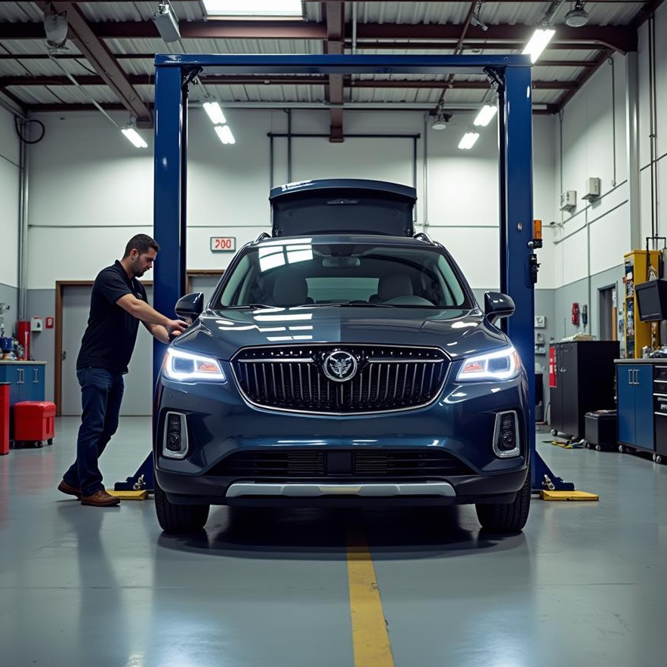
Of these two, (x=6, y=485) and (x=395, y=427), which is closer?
(x=395, y=427)

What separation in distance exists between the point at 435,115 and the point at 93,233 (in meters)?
7.07

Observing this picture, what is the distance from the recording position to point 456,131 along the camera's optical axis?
1610 cm

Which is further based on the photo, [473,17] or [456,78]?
[456,78]

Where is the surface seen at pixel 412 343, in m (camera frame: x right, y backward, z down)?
(0.35, -3.64, 0.04)

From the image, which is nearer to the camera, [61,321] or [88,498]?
[88,498]

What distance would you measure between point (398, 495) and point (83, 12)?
10513 millimetres

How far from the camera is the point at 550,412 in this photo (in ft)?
38.5

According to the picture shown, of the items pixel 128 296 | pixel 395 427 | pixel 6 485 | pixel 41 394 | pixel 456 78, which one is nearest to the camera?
pixel 395 427

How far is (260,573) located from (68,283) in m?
13.8

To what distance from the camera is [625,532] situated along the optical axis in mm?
4388

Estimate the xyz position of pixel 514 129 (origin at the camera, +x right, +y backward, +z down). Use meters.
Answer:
(1.26, -5.71, -1.43)

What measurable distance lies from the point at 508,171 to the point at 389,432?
283 centimetres

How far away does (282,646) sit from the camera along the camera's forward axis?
250cm

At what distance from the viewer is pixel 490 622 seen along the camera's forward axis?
108 inches

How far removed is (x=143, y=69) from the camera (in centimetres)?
1413

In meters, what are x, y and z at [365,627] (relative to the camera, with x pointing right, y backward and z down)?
(0.10, -2.69, 0.96)

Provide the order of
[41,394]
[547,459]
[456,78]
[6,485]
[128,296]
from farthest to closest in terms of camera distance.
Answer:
[456,78] → [41,394] → [547,459] → [6,485] → [128,296]

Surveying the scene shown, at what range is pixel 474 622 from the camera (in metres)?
2.73

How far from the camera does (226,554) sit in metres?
3.78

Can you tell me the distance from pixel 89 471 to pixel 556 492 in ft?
10.1

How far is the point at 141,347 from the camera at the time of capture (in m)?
16.4

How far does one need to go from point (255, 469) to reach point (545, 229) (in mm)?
13633
